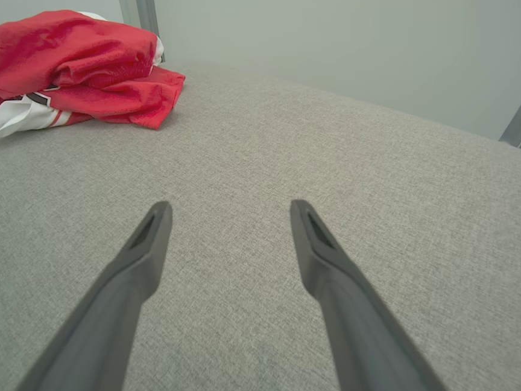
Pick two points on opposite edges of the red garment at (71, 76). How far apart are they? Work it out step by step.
Actual span ≈ 12.7 cm
Endpoints: (71, 123), (73, 11)
Span in pixels = √((73 − 71)² + (123 − 11)²) = 112 px
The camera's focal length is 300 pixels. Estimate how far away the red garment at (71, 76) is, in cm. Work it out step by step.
Distance from the camera = focal length × actual span ÷ span in pixels = 300 × 12.7 ÷ 112 = 34.0 cm
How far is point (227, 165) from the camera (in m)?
0.283
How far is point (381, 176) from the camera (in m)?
0.261
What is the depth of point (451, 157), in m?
0.287
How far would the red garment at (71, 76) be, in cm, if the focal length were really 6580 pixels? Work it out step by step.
Distance from the camera = focal length × actual span ÷ span in pixels = 6580 × 12.7 ÷ 112 = 746.1 cm
